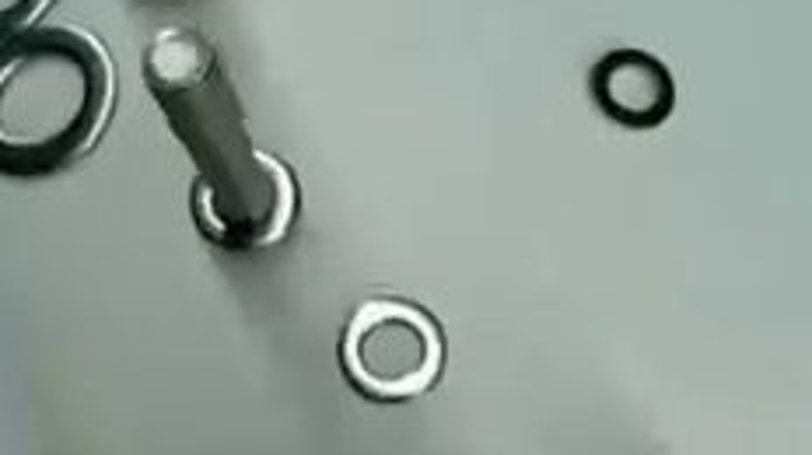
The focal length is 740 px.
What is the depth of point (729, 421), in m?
0.125
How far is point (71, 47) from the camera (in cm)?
15.5
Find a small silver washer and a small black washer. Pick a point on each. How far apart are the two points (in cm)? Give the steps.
Small silver washer: at (383, 313), depth ≈ 13.5 cm
Small black washer: at (614, 61), depth ≈ 15.3 cm
Offset in the image plane ≈ 7.2 cm
Depth offset = 15.3 - 13.5 = 1.8 cm
Straight-line distance = √(offset in the image plane² + depth offset²) = √(7.2² + 1.8²) = 7.4 cm
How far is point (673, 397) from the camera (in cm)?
12.8
